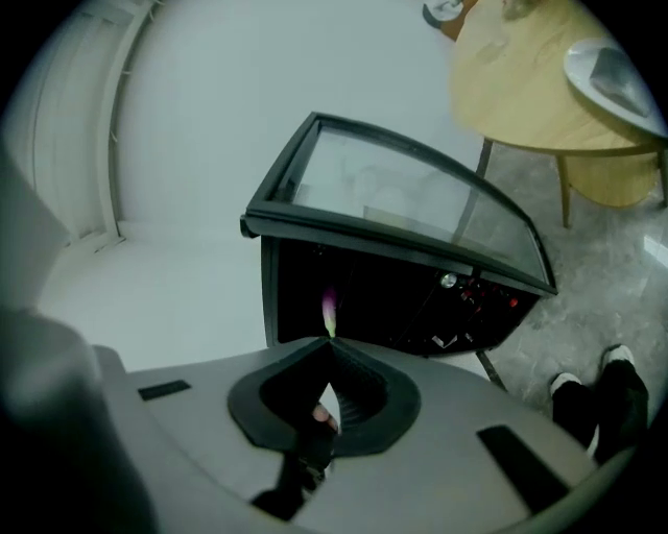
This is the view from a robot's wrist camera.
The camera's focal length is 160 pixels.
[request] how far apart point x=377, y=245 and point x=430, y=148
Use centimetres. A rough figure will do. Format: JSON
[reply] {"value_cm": 42}
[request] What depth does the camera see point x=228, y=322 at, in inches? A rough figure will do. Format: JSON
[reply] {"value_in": 21}
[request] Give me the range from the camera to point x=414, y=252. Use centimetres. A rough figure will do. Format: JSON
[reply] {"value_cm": 20}
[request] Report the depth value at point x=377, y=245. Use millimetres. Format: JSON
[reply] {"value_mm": 192}
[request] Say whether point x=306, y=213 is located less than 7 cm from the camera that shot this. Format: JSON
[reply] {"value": false}
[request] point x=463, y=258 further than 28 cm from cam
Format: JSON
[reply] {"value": false}
